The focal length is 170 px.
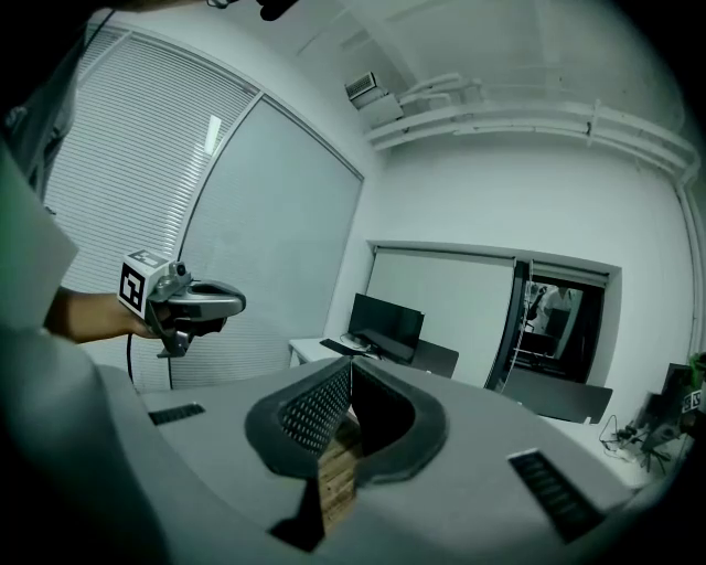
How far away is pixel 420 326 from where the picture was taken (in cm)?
101.7

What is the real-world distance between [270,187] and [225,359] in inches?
45.40

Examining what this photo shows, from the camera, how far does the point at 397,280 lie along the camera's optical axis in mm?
1567

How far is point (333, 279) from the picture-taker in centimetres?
147.3

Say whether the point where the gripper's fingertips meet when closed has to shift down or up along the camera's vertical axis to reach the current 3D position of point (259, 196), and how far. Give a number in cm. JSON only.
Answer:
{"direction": "up", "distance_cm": 56.3}

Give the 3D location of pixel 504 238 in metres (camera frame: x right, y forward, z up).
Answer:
(1.062, 0.923, 0.274)

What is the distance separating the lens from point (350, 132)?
4.420 ft

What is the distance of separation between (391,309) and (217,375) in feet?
4.176

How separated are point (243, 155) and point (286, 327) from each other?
120.3cm

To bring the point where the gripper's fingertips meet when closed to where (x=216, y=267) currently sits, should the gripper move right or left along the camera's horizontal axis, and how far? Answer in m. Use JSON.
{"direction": "left", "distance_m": 0.767}

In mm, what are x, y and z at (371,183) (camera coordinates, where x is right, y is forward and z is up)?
(188, 1663, 1020)

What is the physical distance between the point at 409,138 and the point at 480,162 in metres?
0.714

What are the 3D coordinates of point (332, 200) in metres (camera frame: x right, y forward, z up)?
(-0.181, 1.345, 0.663)

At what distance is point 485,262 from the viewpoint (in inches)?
43.29

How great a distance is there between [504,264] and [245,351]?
195.1 centimetres

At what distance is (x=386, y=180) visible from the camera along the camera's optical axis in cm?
177.2

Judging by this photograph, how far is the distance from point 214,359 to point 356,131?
7.533 feet

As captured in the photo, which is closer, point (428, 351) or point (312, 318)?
point (428, 351)

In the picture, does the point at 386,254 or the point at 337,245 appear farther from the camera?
the point at 386,254

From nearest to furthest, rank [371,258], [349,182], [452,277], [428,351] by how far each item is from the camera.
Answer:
[428,351] < [452,277] < [349,182] < [371,258]

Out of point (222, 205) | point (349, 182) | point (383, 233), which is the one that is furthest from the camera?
point (383, 233)

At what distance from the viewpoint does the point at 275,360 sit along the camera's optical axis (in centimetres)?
112.0

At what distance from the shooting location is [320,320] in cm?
141.3

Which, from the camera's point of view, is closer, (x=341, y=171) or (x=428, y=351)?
(x=428, y=351)

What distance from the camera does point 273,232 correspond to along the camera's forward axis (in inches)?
40.09

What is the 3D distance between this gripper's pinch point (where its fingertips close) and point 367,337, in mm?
1258

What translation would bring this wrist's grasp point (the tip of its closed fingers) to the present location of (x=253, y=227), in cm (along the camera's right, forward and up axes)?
(-61.3, 80.9, 36.1)
